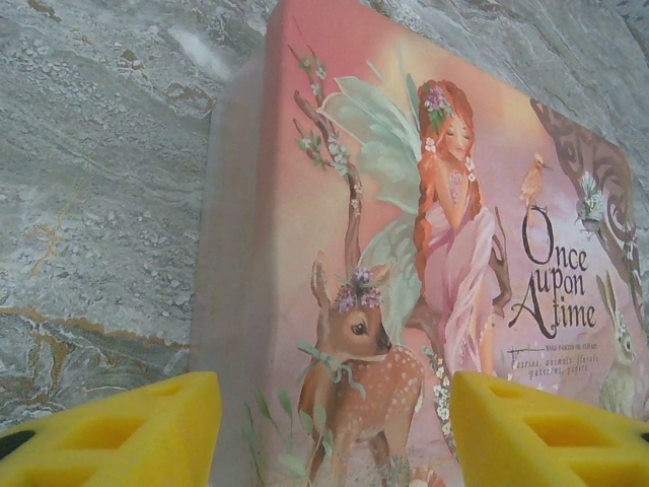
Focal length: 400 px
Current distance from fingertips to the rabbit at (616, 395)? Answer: Roughly 19 centimetres.
